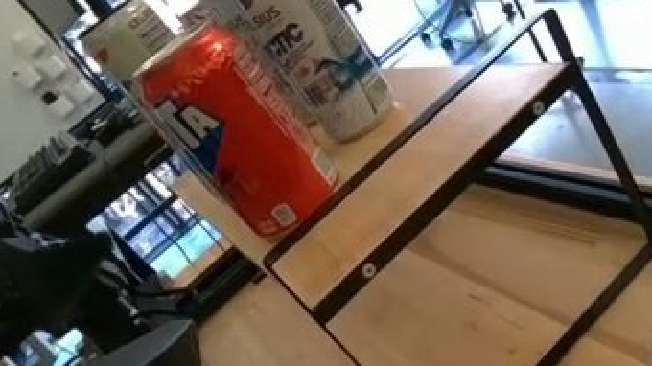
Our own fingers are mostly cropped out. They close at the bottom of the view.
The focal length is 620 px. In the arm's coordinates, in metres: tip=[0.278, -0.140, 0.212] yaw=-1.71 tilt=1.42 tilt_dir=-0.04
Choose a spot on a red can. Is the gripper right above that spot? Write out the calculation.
Red can: pixel (204, 85)
Where the gripper would land: below the image
Offset right in the image ≈ -0.101 m
Offset up in the image ≈ 0.237 m
Image right, in the arm's axes = (cos(yaw), sin(yaw)) = (cos(-1.71), sin(-1.71)) = (-0.139, -0.990)
Image up, in the arm's axes = (-sin(yaw), cos(yaw)) = (0.990, -0.139)
Move = offset right × image right + offset up × image up = -0.101 × (-0.139, -0.990) + 0.237 × (0.990, -0.139) = (0.249, 0.067) m
Target = tip + move = (0.278, -0.140) + (0.249, 0.067) = (0.527, -0.073) m
Length of the move = √(0.249² + 0.067²) = 0.258 m
Lined up (within 0.02 m)? 0.258 ≥ 0.02, so no
